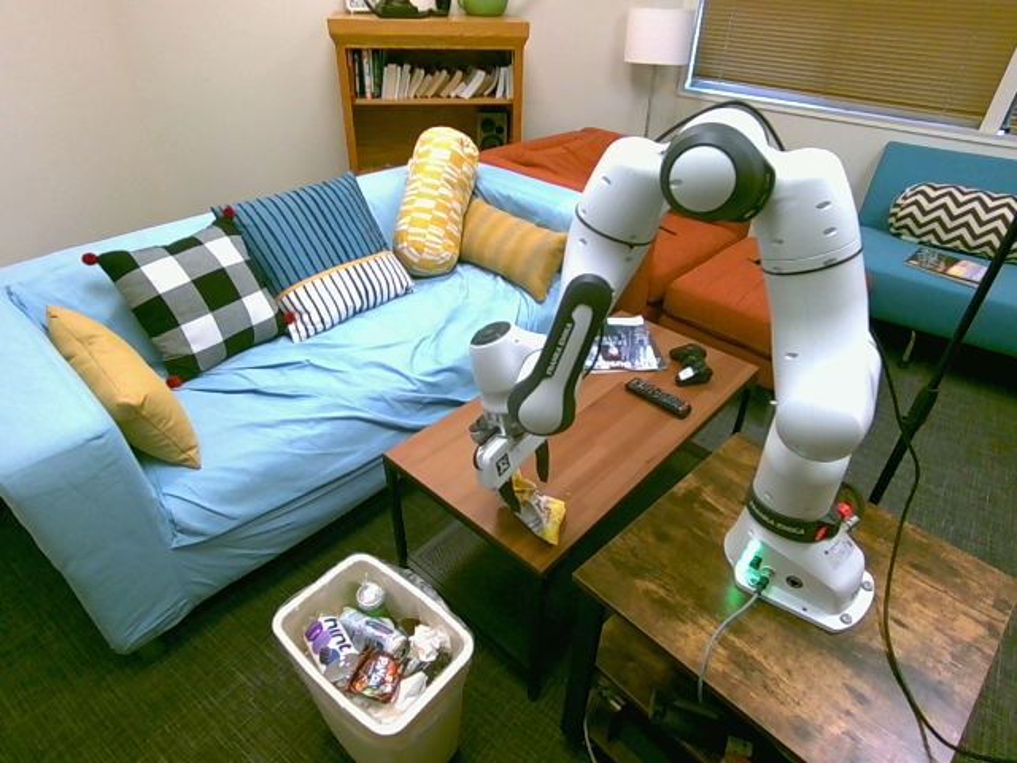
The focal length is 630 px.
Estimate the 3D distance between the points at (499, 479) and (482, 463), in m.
0.05
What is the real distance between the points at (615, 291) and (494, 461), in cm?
35.8
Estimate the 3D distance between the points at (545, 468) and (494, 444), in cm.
17.4
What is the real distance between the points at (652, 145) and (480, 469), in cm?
55.0
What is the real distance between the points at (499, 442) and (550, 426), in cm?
15.8
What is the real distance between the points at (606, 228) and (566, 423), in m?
0.28
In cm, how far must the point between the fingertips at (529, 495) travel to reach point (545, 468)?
5.8
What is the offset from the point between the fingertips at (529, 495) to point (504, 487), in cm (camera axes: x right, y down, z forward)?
-4.6, -2.8, -7.7
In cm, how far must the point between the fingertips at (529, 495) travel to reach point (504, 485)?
9.9
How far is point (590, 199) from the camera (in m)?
0.80
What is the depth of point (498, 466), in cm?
103.8
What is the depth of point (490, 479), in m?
1.03
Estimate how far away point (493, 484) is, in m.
1.04
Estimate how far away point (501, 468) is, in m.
1.04
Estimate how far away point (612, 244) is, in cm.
80.2
